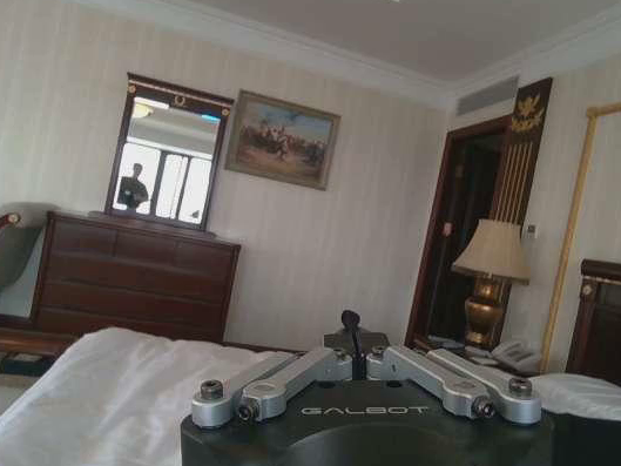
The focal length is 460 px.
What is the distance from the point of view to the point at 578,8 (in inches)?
95.04

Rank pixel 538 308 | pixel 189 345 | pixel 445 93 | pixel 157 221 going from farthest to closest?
pixel 445 93, pixel 157 221, pixel 538 308, pixel 189 345

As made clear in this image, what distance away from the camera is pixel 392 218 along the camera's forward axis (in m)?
3.864

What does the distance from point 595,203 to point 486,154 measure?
1357mm

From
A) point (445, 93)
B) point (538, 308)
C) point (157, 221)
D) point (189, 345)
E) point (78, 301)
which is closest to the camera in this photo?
point (189, 345)

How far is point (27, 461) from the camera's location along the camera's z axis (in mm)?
741

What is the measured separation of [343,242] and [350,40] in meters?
1.546

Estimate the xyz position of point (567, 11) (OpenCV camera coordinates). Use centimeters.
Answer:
(139.9, -120.9, 246.0)

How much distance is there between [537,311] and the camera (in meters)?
2.521

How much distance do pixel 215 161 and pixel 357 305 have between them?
1.606 metres

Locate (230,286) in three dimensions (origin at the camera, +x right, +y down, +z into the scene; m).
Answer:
(-0.526, 0.358, 3.084)

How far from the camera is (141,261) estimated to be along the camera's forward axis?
2937mm

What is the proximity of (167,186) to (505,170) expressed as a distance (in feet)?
7.720

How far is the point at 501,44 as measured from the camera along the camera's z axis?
299.5 centimetres

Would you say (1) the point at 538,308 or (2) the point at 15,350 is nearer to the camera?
(2) the point at 15,350

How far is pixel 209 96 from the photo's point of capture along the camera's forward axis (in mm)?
3378

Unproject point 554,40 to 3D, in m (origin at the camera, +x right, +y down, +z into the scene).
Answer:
(1.479, -1.168, 2.743)

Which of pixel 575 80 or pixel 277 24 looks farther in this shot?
pixel 277 24

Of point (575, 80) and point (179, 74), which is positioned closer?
point (575, 80)

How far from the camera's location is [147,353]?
1.356m

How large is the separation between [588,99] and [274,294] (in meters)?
2.475

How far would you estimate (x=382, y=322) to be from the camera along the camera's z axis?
3.890 metres

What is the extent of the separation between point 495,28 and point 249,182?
198.1 cm
